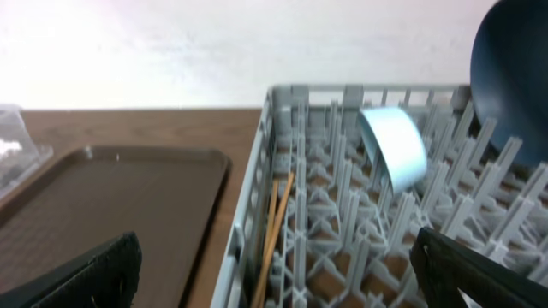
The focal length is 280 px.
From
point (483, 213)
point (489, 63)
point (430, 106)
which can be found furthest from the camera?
point (430, 106)

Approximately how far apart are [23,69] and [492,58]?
3.006 feet

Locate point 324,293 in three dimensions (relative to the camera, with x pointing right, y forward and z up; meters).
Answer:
(0.054, 0.282, -0.144)

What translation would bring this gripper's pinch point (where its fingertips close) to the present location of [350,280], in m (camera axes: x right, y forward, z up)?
(0.076, 0.170, -0.087)

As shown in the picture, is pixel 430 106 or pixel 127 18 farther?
pixel 127 18

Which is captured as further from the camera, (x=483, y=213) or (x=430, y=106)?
(x=430, y=106)

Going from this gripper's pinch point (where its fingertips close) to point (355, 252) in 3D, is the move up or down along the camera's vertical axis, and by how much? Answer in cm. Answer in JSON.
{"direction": "down", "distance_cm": 5.3}

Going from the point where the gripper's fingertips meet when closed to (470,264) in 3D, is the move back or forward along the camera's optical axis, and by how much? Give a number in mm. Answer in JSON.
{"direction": "back", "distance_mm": 27}

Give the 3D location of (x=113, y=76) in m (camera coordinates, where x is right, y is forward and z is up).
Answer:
(-0.358, 0.625, 0.173)

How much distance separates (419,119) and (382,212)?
0.744 ft

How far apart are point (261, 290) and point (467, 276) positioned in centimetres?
23.6

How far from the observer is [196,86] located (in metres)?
0.63

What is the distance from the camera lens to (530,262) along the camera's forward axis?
28.5 cm

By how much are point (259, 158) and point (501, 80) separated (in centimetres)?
36.8

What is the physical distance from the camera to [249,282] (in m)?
0.27

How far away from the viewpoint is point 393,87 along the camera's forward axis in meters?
0.49

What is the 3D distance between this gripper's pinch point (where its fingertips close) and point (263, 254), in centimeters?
23.2

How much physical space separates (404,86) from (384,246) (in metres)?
0.30

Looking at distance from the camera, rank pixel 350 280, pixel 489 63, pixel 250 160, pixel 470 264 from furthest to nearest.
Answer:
pixel 489 63, pixel 250 160, pixel 350 280, pixel 470 264

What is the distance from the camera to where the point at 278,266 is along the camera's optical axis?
0.30 m

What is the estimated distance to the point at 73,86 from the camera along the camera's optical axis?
64.6 cm

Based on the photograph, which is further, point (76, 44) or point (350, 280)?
point (76, 44)

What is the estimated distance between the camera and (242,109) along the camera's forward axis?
2.087ft

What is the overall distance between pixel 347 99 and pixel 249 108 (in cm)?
23.6

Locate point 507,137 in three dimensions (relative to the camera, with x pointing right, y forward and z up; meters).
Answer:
(0.332, 0.386, 0.022)

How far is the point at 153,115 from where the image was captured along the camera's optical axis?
2.078 feet

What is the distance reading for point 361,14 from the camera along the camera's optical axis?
0.53 metres
